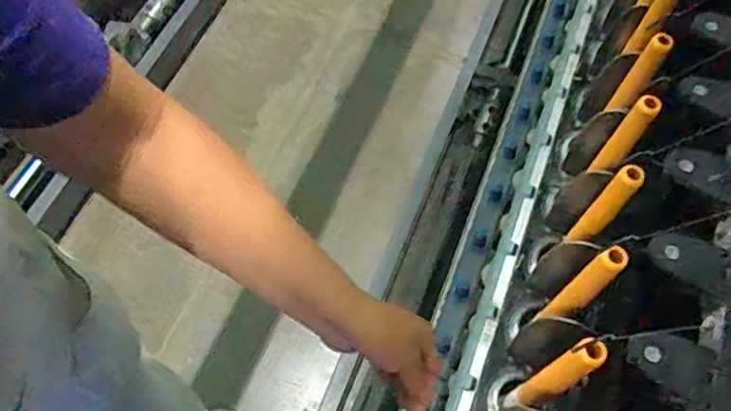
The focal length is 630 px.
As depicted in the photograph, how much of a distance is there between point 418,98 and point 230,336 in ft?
2.394

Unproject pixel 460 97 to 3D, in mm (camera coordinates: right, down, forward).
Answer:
(228, -260, 1521)

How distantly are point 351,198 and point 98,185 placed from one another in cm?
127.3

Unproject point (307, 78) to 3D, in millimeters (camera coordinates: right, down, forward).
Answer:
(-154, -338, 1681)

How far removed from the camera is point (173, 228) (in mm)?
443

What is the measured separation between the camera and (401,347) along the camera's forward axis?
49.8 cm

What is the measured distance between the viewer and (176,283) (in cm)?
132.7

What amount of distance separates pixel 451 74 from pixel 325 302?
3.858 ft

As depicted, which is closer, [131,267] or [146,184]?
[146,184]

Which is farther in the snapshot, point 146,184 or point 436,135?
point 436,135

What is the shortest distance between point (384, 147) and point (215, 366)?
682mm

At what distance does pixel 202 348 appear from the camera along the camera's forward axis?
1289mm

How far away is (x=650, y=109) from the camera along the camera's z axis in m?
0.491

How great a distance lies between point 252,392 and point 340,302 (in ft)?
2.842

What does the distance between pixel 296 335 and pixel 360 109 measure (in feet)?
2.071

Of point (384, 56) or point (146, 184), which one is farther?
point (384, 56)

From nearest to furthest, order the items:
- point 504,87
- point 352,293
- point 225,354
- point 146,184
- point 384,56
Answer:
1. point 146,184
2. point 352,293
3. point 225,354
4. point 504,87
5. point 384,56

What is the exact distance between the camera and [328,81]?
168.1 cm

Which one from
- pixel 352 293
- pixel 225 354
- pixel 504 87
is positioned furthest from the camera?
pixel 504 87

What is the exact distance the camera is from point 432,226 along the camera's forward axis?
1.534 meters

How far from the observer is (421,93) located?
1.586 m

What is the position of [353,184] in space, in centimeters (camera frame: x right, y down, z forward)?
(-3.1, -5.6, 167.6)

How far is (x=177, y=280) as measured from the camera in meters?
1.329
